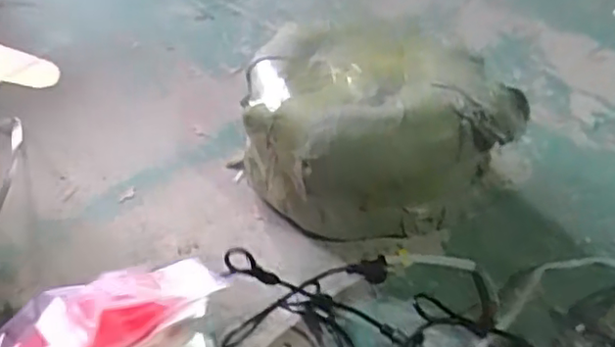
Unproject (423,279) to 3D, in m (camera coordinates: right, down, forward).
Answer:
(0.139, 0.128, 0.743)

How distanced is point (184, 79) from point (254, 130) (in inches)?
15.24

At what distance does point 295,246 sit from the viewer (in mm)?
796

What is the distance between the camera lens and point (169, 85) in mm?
1098

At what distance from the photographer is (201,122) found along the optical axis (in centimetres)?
98.5

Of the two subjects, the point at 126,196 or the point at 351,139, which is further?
the point at 126,196

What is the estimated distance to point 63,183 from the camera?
0.877 m

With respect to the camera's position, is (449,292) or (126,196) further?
(126,196)

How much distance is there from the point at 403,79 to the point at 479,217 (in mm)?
231

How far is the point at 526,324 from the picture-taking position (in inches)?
29.57

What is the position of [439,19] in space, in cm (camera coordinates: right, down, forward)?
(28.9, -33.8, 135.8)

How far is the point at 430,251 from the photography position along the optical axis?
78.5 cm

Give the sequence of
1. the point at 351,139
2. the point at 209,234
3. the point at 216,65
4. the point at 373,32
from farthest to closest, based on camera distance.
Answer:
the point at 216,65
the point at 373,32
the point at 209,234
the point at 351,139

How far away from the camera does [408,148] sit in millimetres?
701

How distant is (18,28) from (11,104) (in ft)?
0.932

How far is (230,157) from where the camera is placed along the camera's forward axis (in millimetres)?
898

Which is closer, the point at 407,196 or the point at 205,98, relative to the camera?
the point at 407,196

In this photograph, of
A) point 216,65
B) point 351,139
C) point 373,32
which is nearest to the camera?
point 351,139

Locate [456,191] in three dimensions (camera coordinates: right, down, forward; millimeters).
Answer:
(180, 22, 747)

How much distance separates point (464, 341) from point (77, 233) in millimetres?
484

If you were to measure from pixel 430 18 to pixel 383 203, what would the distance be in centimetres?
73.8

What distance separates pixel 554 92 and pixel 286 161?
1.909 ft

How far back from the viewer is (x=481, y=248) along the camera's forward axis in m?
0.797
